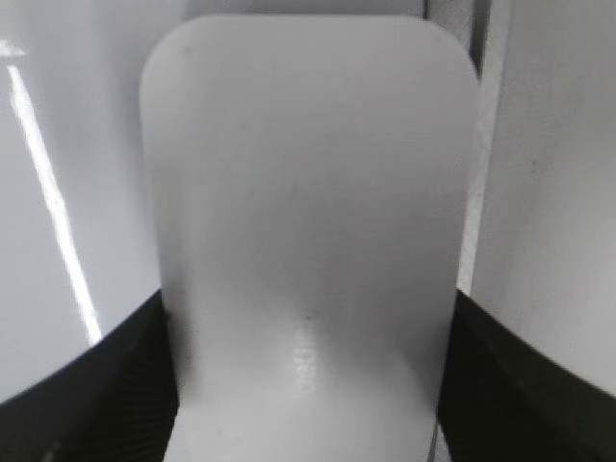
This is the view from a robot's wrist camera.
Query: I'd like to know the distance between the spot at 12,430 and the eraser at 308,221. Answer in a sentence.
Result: The real-world distance between the spot at 12,430 and the eraser at 308,221 is approximately 5.6 cm.
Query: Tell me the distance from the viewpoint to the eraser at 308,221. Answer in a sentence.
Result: The eraser at 308,221 appears at a camera distance of 9.2 cm.
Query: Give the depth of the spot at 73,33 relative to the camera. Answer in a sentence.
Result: From the viewpoint of this photo, the spot at 73,33 is 11.1 cm away.
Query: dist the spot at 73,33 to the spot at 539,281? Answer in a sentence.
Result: The vector from the spot at 73,33 to the spot at 539,281 has a length of 14.0 cm.
